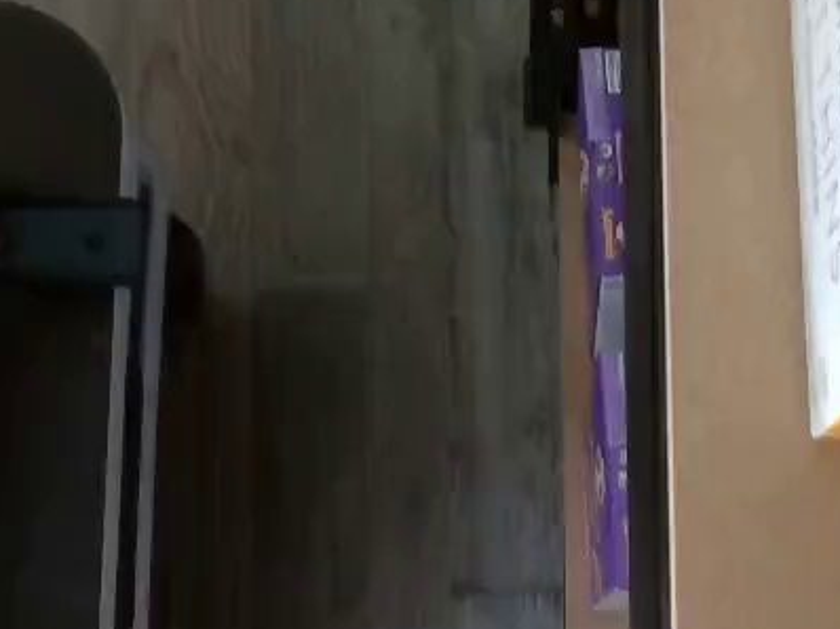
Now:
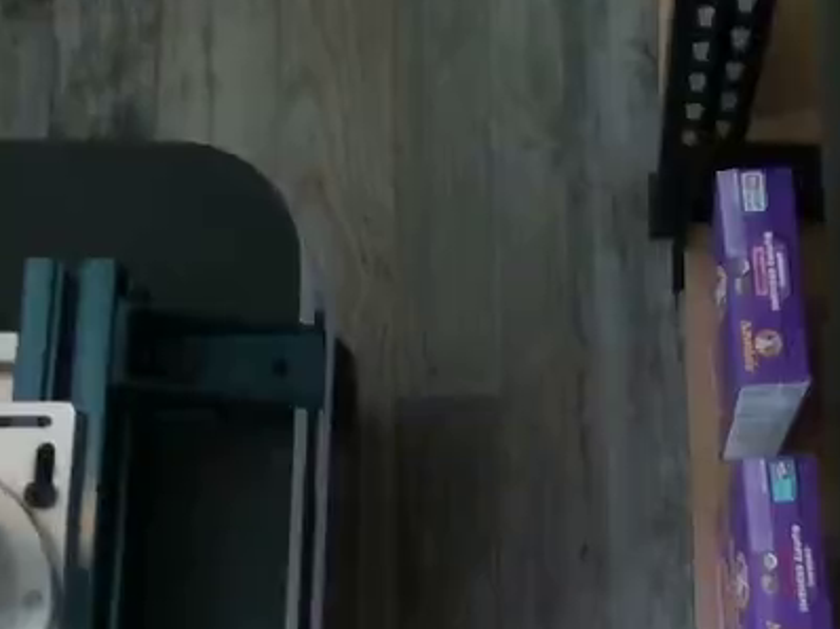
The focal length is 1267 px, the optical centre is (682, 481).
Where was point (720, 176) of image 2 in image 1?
[583, 54]
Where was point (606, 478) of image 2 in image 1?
[476, 375]
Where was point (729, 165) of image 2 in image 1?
[591, 44]
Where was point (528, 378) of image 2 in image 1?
[395, 270]
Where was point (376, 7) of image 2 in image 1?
out of view
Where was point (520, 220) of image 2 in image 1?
[387, 102]
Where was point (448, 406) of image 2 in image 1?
[309, 297]
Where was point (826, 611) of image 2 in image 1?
hidden
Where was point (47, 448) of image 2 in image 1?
out of view
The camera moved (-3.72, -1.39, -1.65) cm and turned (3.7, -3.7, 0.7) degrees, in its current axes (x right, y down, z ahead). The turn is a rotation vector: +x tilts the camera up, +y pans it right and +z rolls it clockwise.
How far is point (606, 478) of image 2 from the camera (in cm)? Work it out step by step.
Same point in image 1: (476, 375)
Lens distortion: small
Corrected for the turn = (476, 375) rotated by (-3.7, 3.7, -0.7) degrees = (559, 460)
Disparity in x = 559 - 606 = -47 px
Pixels from centre = 559 - 682 = -123 px
Depth = (focal length · move right - pixels from centre · move ahead) / disparity = (1267 · (-3.72) - (-123) · (-1.65)) / (-47) = (-4713.24 - 202.95) / (-47) = -4916.19 / (-47) = 104.6 cm
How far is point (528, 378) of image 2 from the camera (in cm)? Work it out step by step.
Same point in image 1: (395, 270)
Lens distortion: small
Corrected for the turn = (395, 270) rotated by (-3.7, 3.7, -0.7) degrees = (480, 358)
Disparity in x = 480 - 528 = -48 px
Pixels from centre = 480 - 682 = -202 px
Depth = (focal length · move right - pixels from centre · move ahead) / disparity = (1267 · (-3.72) - (-202) · (-1.65)) / (-48) = (-4713.24 - 333.3) / (-48) = -5046.54 / (-48) = 105.1 cm
